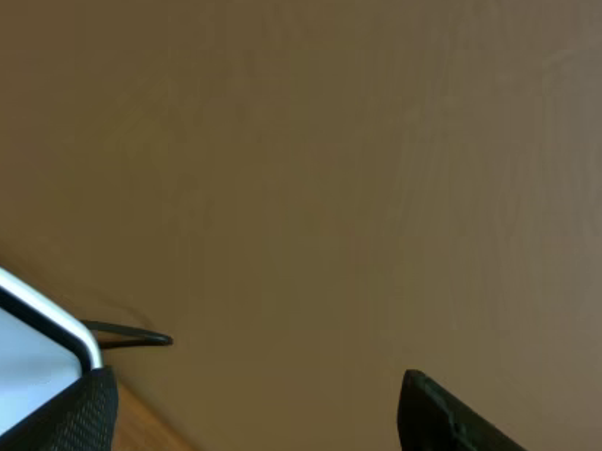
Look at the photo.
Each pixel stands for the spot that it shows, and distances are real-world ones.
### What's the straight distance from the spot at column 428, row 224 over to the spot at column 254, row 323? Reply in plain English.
A straight line from the spot at column 428, row 224 to the spot at column 254, row 323 would be 13 centimetres long.

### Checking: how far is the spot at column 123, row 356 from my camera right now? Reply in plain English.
The range from the camera to the spot at column 123, row 356 is 34 centimetres.

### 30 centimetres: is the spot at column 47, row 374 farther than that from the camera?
No

